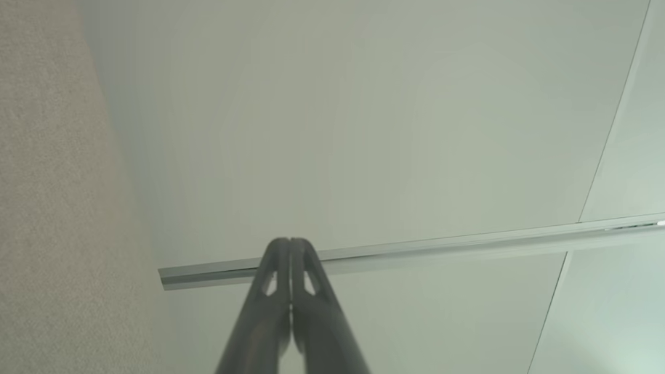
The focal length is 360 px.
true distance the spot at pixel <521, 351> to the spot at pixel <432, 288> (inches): 17.2
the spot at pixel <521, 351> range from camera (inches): 43.4
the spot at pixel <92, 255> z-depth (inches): 10.8
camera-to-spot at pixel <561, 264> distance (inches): 38.6
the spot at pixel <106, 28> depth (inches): 22.3
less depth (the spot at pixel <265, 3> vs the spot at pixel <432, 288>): spot at pixel <265, 3>
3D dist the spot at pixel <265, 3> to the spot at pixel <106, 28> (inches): 10.5
